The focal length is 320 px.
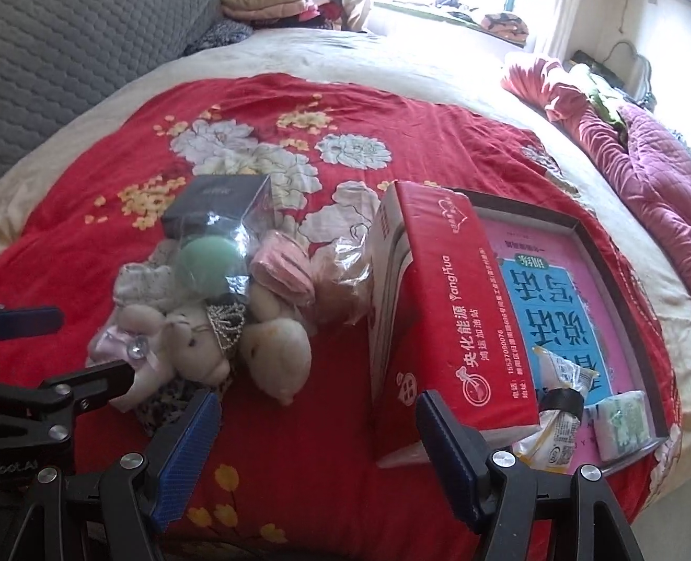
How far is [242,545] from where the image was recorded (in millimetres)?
155

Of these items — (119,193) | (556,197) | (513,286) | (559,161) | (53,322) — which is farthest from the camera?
(559,161)

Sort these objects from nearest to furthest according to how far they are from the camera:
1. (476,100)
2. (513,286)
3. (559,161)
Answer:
(513,286) → (559,161) → (476,100)

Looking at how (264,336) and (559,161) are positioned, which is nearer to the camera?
(264,336)

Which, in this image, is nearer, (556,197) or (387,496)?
(387,496)

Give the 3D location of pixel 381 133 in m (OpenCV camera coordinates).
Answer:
(0.060, -0.234, 0.477)

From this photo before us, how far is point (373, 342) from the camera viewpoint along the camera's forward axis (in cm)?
21.5

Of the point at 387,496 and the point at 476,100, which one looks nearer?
the point at 387,496

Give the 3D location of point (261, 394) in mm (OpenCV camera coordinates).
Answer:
(-55, 75, 200)

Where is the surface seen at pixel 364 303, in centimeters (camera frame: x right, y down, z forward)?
(1.2, 1.5, 21.3)

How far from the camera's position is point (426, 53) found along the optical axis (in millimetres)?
1189

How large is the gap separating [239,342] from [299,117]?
432 millimetres

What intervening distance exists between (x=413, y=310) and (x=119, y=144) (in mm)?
510

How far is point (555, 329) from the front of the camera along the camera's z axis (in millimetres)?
264

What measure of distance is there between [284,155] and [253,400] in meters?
0.32

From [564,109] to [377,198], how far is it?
0.87 metres

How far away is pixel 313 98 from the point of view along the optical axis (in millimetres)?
519

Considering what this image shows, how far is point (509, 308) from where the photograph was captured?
0.565 ft

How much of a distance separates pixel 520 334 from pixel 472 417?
0.06 metres

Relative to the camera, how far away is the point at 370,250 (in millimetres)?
241

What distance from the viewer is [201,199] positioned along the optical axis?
0.788 feet

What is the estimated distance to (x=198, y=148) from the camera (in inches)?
16.08

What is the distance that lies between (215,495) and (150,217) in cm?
28.2
